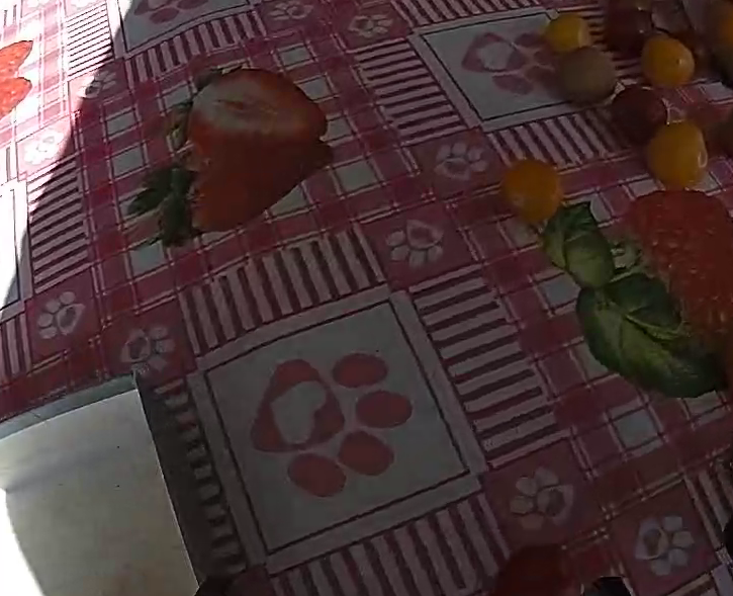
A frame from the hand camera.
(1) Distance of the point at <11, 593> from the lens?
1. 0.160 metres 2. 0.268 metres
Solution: 1
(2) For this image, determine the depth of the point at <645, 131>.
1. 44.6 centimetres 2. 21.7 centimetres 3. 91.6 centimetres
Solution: 2
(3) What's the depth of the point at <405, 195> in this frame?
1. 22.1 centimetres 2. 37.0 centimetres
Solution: 1
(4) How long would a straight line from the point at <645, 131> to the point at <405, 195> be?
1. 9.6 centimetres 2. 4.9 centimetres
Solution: 1
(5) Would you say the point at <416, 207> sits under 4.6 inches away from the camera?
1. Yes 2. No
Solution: 2
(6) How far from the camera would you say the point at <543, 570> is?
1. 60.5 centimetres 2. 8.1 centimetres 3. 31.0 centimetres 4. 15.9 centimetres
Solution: 4
